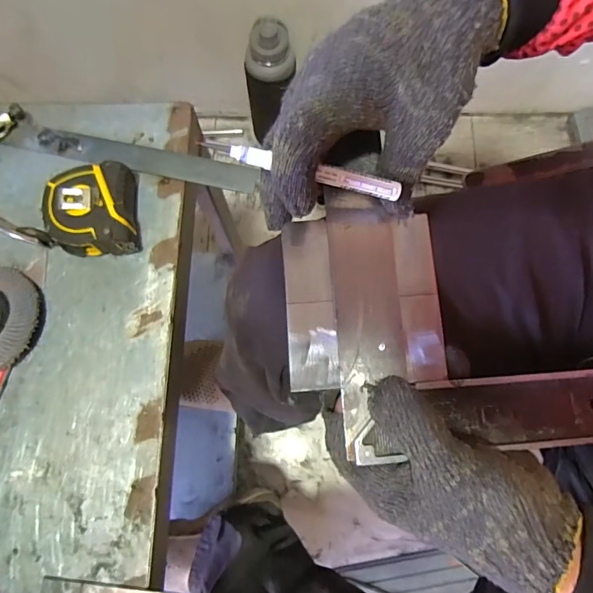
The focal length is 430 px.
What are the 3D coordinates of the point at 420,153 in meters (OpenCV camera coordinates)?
(0.075, -0.087, 0.262)

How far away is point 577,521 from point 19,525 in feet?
1.207

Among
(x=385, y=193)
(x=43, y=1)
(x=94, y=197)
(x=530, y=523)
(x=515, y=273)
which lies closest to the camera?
(x=530, y=523)

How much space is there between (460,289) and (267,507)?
1.637 feet

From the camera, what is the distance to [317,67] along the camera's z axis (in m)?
0.237

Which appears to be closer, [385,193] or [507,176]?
[385,193]

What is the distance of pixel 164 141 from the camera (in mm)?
396

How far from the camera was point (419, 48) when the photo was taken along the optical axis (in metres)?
0.229

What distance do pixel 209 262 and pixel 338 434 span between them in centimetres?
57.3

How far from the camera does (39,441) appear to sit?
1.091ft

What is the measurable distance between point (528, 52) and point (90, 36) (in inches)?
31.25

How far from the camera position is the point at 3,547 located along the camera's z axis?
1.024ft

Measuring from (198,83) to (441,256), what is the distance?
815 mm

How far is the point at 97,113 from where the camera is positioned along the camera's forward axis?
40.2 cm

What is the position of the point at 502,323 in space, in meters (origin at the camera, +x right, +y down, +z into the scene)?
(0.144, 0.019, 0.301)

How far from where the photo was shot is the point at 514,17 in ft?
0.797

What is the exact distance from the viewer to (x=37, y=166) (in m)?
0.389

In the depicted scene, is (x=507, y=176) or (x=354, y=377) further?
(x=507, y=176)

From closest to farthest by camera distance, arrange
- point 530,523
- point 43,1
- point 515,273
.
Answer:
1. point 530,523
2. point 515,273
3. point 43,1

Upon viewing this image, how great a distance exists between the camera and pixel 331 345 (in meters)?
0.274

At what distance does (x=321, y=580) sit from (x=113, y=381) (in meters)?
0.331

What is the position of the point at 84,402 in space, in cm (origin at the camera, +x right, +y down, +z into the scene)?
(-16.6, 8.3, 33.9)
